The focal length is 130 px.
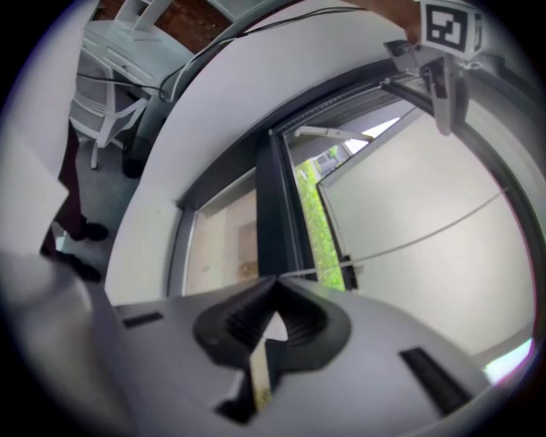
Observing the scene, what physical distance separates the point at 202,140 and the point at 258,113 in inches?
9.14

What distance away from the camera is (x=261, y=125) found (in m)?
0.368

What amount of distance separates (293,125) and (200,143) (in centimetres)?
35.3

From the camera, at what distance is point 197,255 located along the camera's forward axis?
2.261 ft

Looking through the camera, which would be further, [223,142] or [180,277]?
[180,277]

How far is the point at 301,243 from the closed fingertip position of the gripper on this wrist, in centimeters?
10.4

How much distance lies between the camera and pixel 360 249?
39.5 centimetres

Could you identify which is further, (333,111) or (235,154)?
(235,154)

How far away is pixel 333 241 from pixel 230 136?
1.787 feet

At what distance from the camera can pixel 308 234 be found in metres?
0.203

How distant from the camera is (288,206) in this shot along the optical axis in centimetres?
22.4

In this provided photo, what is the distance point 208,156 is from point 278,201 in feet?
1.417

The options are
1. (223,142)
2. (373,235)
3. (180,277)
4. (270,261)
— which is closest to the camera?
(270,261)

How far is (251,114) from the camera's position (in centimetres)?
35.9

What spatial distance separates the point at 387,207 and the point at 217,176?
0.676 m

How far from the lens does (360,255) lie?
38.8 centimetres

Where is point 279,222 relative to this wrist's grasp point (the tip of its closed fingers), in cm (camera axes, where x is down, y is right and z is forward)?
(-4.1, 1.2, 11.6)

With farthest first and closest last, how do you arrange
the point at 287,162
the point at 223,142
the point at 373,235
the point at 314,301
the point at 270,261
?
the point at 223,142, the point at 373,235, the point at 287,162, the point at 270,261, the point at 314,301

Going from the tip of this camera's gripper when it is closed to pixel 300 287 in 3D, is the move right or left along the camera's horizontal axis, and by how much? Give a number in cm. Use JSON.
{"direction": "right", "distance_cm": 2.4}

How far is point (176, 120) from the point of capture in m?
0.314

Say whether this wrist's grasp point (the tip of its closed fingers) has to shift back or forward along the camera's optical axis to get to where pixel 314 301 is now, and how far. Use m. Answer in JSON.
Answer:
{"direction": "back", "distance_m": 0.043}

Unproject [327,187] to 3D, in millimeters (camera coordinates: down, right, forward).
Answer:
(-132, 237, 569)

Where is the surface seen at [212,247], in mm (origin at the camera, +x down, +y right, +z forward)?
(205, -419, 774)

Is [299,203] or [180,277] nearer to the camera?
[299,203]

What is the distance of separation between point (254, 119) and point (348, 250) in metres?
0.570

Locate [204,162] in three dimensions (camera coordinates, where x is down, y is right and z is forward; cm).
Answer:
(-23.1, -31.3, 49.3)

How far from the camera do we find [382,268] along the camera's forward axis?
12.55 inches
